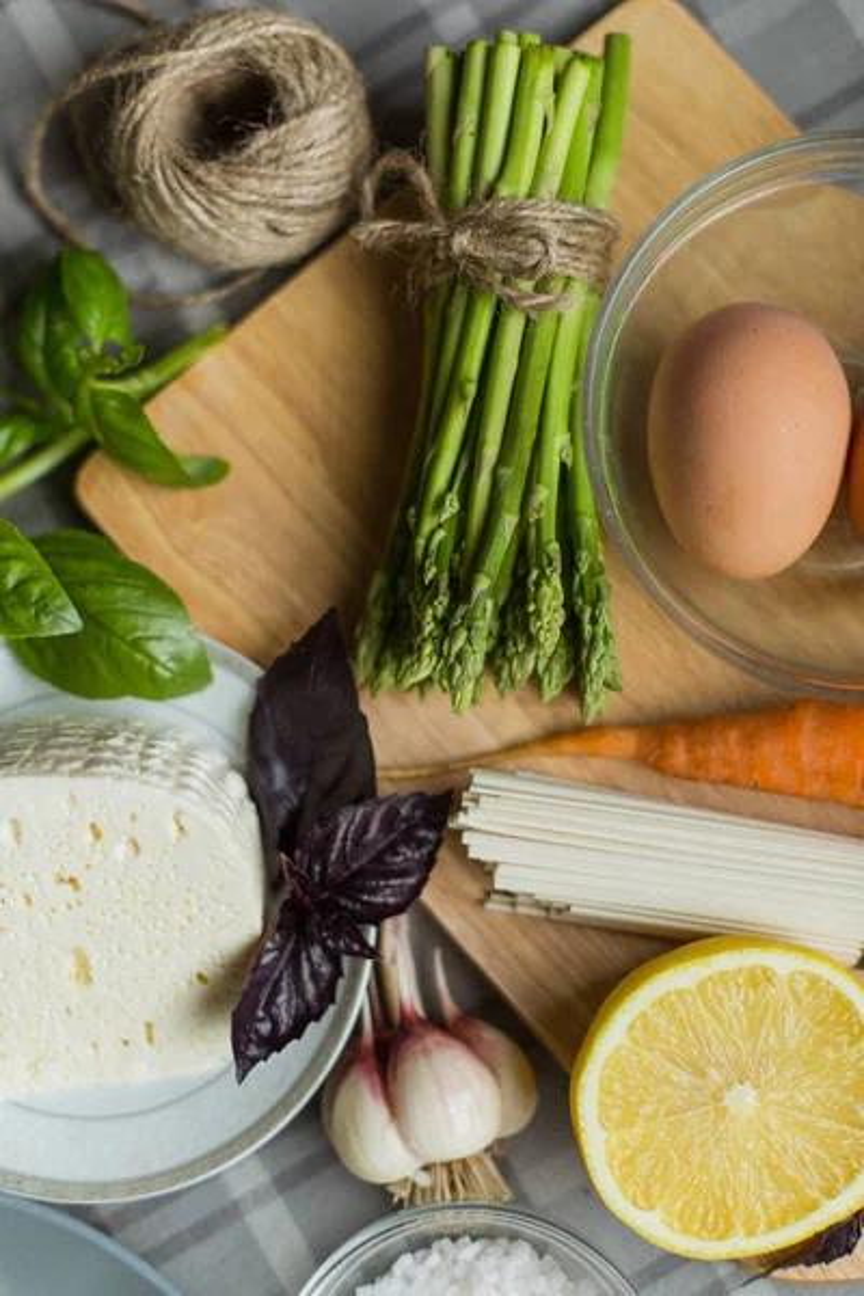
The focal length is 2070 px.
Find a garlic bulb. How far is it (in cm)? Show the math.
Position in the image: (426, 1091)
Edge pixels: (387, 923), (452, 1199)
Size in pixels = sqrt((452 - 387)^2 + (1199 - 923)^2) = 284 px
True size: about 6.6 cm
Depth = focal length * true size / size in pixels = 2070 * 6.6 / 284 = 48.1 cm
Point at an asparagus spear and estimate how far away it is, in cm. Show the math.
Position in the image: (584, 502)
Edge pixels: (584, 716), (616, 35)
Size in pixels = sqrt((616 - 584)^2 + (716 - 35)^2) = 682 px
True size: about 15.2 cm
Depth = focal length * true size / size in pixels = 2070 * 15.2 / 682 = 46.1 cm
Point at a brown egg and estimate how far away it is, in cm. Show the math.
Position in the image: (748, 437)
Edge pixels: (741, 577), (754, 303)
Size in pixels = sqrt((754 - 741)^2 + (577 - 303)^2) = 274 px
True size: about 5.7 cm
Depth = focal length * true size / size in pixels = 2070 * 5.7 / 274 = 43.1 cm
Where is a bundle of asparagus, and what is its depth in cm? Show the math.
Position in the image: (506, 402)
Edge pixels: (461, 707), (532, 39)
Size in pixels = sqrt((532 - 461)^2 + (707 - 39)^2) = 672 px
True size: about 14.9 cm
Depth = focal length * true size / size in pixels = 2070 * 14.9 / 672 = 45.9 cm
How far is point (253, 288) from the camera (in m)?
0.50
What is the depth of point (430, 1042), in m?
0.48
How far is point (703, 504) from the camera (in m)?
0.43
